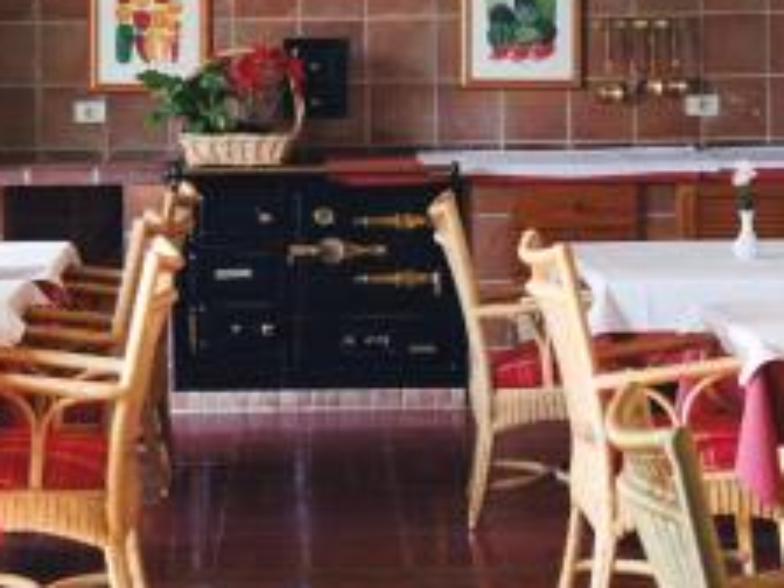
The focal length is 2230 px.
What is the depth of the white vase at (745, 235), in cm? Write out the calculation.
Endpoints: (748, 209), (745, 260)
Physical size ≈ 15.0 cm
Apparent size = sqrt((748 - 745)^2 + (260 - 209)^2) = 51 px
Depth = focal length * physical size / apparent size = 2230 * 15.0 / 51 = 655.9 cm
